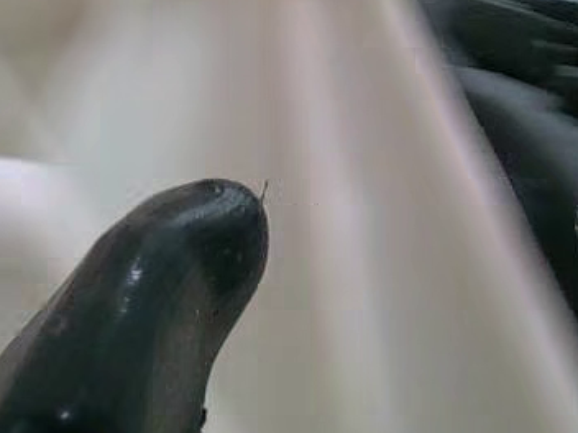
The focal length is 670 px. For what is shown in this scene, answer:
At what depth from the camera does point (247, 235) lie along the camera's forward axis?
92 mm

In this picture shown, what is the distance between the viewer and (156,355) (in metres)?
0.067

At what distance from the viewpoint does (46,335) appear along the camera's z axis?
0.064 meters

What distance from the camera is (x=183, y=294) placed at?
0.073 metres

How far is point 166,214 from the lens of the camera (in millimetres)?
81

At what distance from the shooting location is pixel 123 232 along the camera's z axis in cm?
7.8

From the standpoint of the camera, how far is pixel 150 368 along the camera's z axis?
0.065 m
